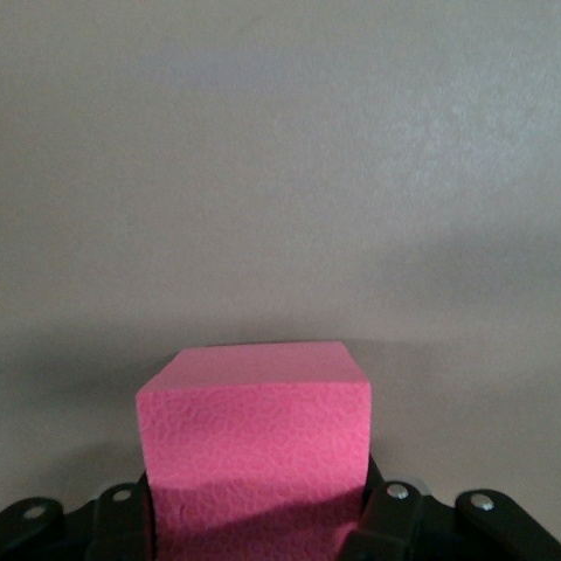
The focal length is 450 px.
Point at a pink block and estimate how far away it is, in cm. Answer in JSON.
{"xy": [255, 429], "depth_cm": 11.4}
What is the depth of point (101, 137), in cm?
17.7
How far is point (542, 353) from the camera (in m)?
0.180
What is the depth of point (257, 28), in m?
0.172
